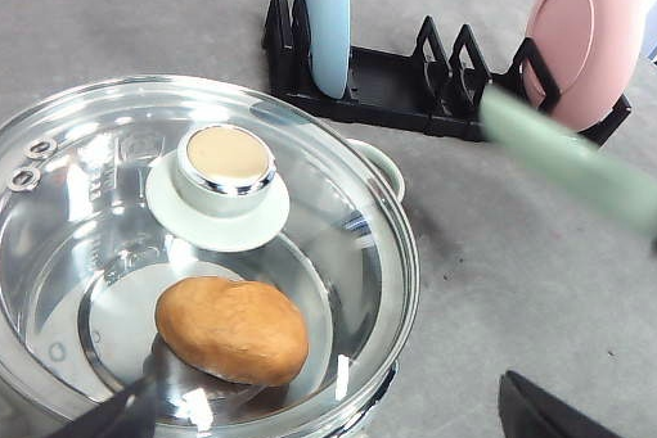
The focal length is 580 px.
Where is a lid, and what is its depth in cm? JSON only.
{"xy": [61, 260], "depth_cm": 35.1}
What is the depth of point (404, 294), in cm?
33.8
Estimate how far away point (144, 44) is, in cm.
61.4
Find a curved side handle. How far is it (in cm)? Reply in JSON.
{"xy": [378, 159], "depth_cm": 42.4}
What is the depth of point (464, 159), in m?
0.660
